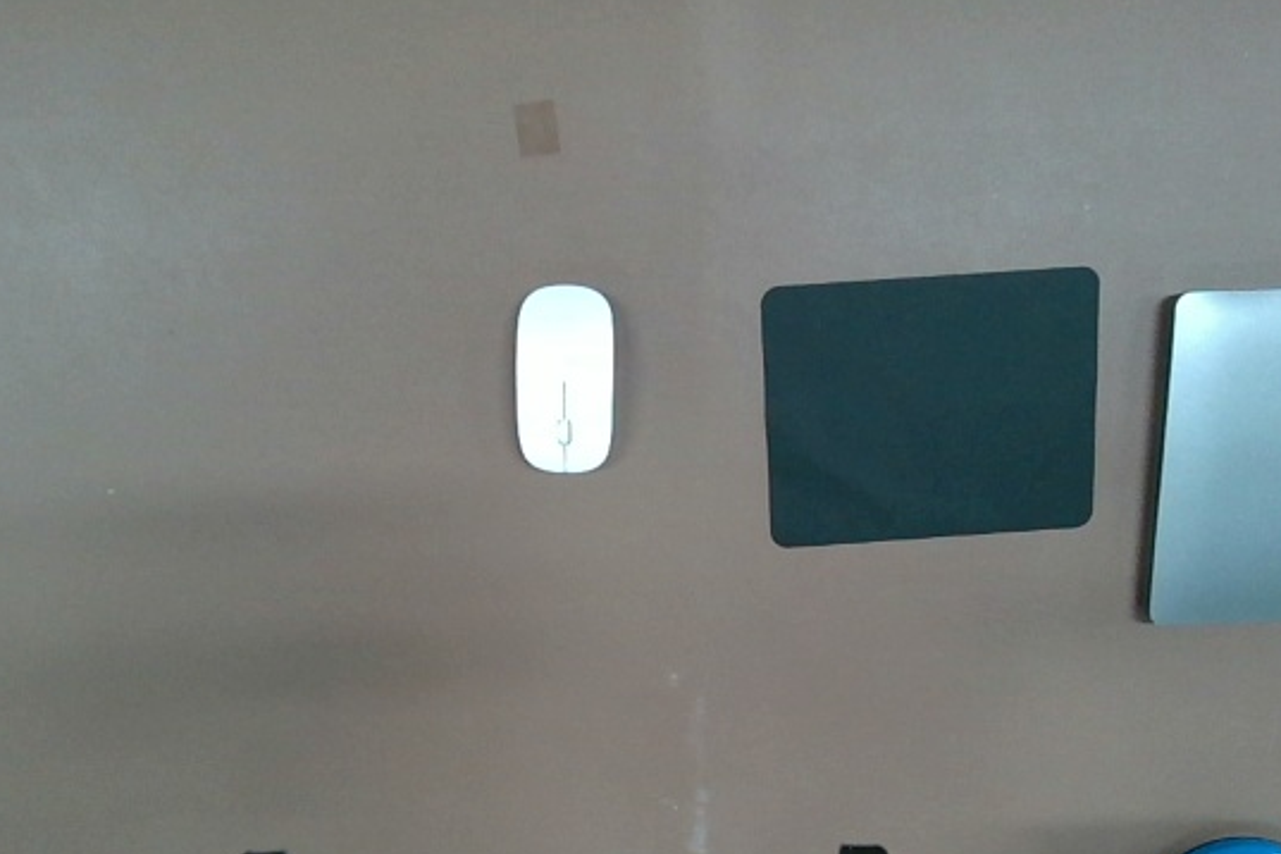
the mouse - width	5.8cm
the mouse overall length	11.4cm
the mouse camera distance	55.6cm
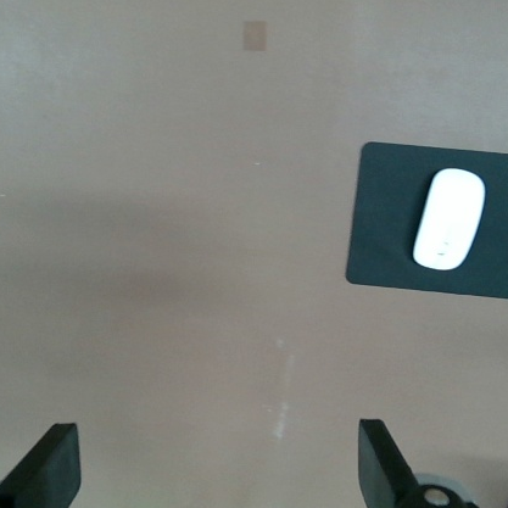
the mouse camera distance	51.8cm
